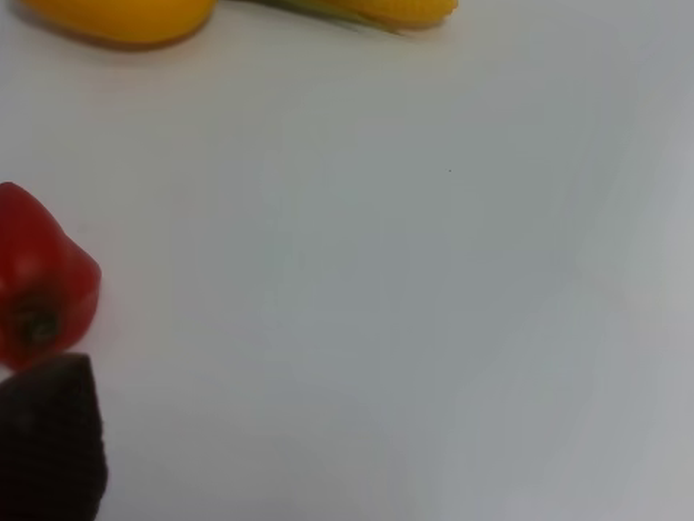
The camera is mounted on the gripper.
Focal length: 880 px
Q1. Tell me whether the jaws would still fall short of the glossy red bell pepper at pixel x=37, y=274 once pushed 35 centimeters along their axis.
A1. no

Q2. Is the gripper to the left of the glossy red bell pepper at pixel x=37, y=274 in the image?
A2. no

